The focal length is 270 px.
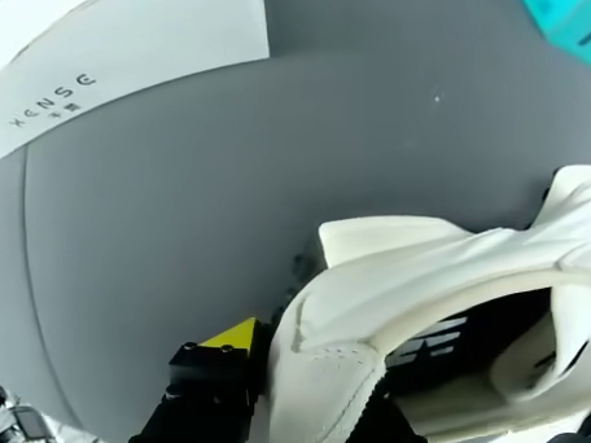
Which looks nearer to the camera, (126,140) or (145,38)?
(145,38)

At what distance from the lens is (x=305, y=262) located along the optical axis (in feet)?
0.55

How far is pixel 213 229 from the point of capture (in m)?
0.17

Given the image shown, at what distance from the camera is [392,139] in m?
0.16

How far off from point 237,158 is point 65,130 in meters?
0.19

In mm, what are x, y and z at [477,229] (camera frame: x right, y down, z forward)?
(127, 6, 160)

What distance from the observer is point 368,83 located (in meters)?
0.17

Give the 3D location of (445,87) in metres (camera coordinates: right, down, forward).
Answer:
(0.112, -0.098, 0.162)

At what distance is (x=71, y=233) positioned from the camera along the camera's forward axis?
0.18 meters

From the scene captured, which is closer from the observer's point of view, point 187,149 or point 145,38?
point 145,38

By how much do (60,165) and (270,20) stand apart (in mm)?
225

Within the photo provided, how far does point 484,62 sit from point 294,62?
0.532 ft

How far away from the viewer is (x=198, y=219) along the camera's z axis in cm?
17.1

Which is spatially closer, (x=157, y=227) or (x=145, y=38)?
(x=145, y=38)

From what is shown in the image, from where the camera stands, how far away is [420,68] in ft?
0.54

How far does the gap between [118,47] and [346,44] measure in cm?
15.6

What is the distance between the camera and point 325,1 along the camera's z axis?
167mm

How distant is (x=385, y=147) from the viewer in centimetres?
16.5

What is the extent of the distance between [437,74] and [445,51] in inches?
1.13

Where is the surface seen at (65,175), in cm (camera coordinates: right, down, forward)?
(-20.6, -4.1, 17.9)

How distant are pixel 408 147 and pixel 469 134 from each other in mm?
54
